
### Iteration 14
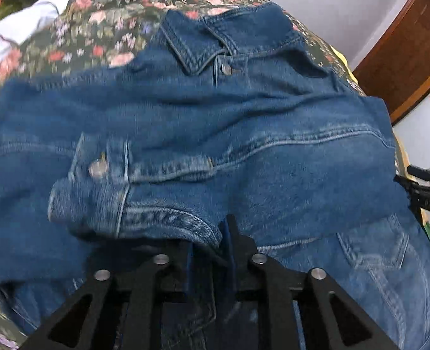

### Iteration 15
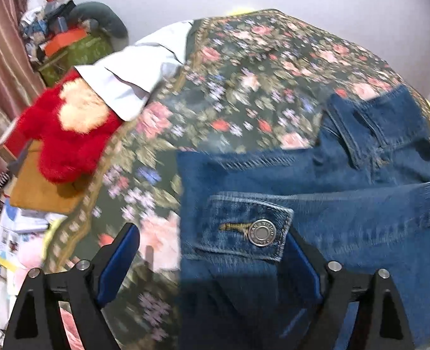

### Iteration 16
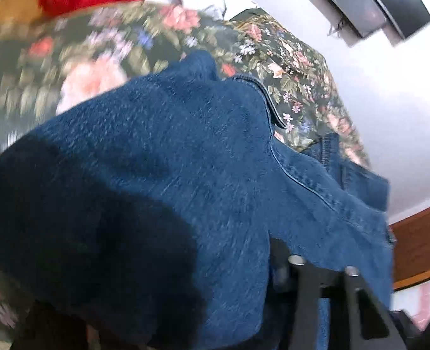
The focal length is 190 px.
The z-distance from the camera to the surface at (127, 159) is sixty-nine millimetres.
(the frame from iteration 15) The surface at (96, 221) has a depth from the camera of one hundred sixty-one millimetres.
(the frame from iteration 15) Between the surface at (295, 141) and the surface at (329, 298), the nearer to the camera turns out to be the surface at (329, 298).
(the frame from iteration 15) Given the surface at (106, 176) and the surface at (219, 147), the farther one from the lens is the surface at (219, 147).
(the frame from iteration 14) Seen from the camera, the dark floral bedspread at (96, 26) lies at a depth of one hundred eighty millimetres.
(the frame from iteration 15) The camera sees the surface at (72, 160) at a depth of two hundred fifty-two millimetres.
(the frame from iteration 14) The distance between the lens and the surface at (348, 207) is one hundred thirty-five millimetres.
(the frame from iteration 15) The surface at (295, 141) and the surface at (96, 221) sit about two hundred sixty-two millimetres from each other.
